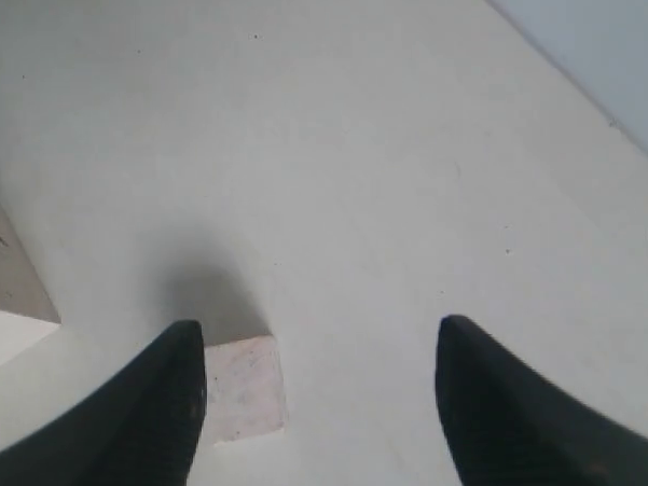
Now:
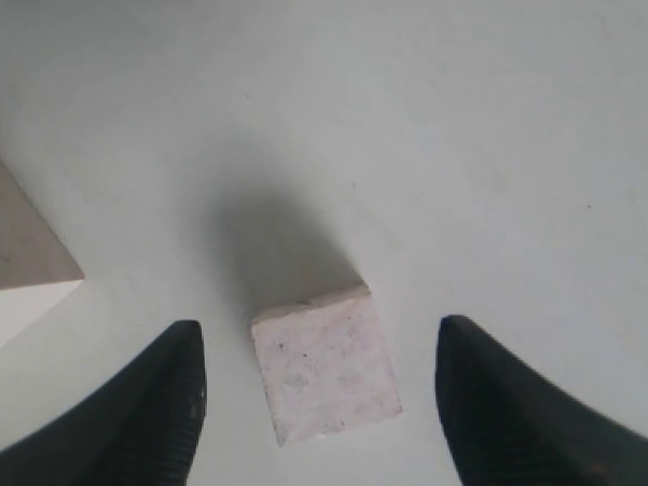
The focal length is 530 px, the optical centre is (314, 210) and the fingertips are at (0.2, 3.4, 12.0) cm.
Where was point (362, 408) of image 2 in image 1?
[254, 422]
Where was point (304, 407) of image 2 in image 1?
[211, 419]
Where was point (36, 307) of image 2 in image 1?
[25, 338]
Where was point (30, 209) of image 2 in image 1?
[29, 267]
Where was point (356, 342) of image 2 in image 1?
[254, 370]
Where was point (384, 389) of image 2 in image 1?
[271, 408]
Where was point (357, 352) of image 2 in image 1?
[254, 379]
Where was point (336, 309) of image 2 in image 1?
[243, 345]
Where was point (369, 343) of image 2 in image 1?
[263, 372]
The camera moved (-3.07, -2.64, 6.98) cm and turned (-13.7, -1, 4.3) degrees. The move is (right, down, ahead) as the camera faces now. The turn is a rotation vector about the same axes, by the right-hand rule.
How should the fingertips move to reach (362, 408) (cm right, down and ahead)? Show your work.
In image 1: (254, 422)
Lens distortion: small
Without the rotation = (254, 422) rotated by (13.7, 1, -4.3) degrees = (277, 289)
Parallax in y = 289 − 408 = -119 px
Pixels from centre = 289 − 210 = 79 px
Depth = (focal length × move down − pixels from centre × move ahead) / parallax = (530 × (-2.64) − 79 × 6.98) / (-119) = (-1399.2 − 551.42) / (-119) = -1950.62 / (-119) = 16.4 cm
Right of the camera = (x − centre x) × depth / focal length = (362 − 314) × 16.4 / 530 = 1.5 cm
Down from the camera = (y − centre y) × depth / focal length = (408 − 210) × 16.4 / 530 = 6.1 cm
From the fingertips = (right, down, depth) − fingertips = (1.5, 6.1, 16.4) − (0.2, 3.4, 12.0) = (1.3, 2.7, 4.4) cm
Between the fingers? no
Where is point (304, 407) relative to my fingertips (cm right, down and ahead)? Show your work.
In image 1: (211, 419)
Lens distortion: small
Without the rotation = (211, 419) rotated by (13.7, 1, -4.3) degrees = (237, 289)
Parallax in y = 289 − 407 = -118 px
Pixels from centre = 289 − 210 = 79 px
Depth = (focal length × move down − pixels from centre × move ahead) / parallax = (530 × (-2.64) − 79 × 6.98) / (-118) = (-1399.2 − 551.42) / (-118) = -1950.62 / (-118) = 16.5 cm
Right of the camera = (x − centre x) × depth / focal length = (304 − 314) × 16.5 / 530 = -0.3 cm
Down from the camera = (y − centre y) × depth / focal length = (407 − 210) × 16.5 / 530 = 6.1 cm
From the fingertips = (right, down, depth) − fingertips = (-0.3, 6.1, 16.5) − (0.2, 3.4, 12.0) = (-0.5, 2.7, 4.5) cm
Between the fingers? no
